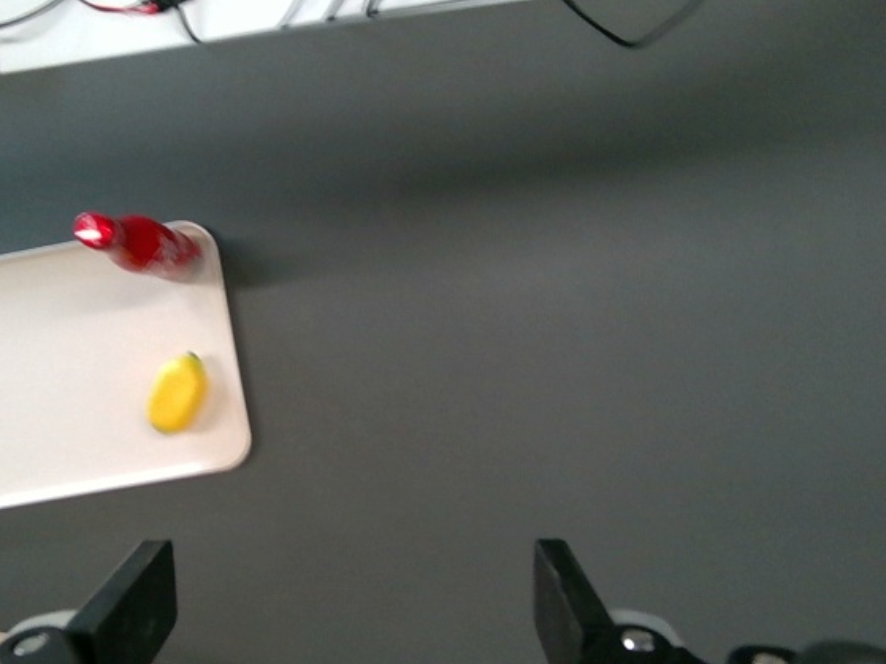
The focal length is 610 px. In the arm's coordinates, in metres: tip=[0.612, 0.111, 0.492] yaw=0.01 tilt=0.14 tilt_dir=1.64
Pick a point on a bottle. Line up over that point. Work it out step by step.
Bottle: pixel (145, 246)
Going straight down, the gripper lands at: (385, 395)
Error right in the picture ≈ -0.199 m
Error up in the picture ≈ 0.143 m
Picture right, in the arm's axes = (cos(yaw), sin(yaw)) = (cos(0.01), sin(0.01)) = (1.000, 0.010)
Picture up, in the arm's axes = (-sin(yaw), cos(yaw)) = (-0.010, 1.000)
Move = error right × picture right + error up × picture up = -0.199 × (1.000, 0.010) + 0.143 × (-0.010, 1.000) = (-0.200, 0.141) m
Goal = tip + move = (0.612, 0.111) + (-0.200, 0.141) = (0.412, 0.252) m
Length of the move = √((-0.200)² + 0.141²) = 0.245 m
Lined up before the move (within 0.02 m)? 0.245 ≥ 0.02, so no
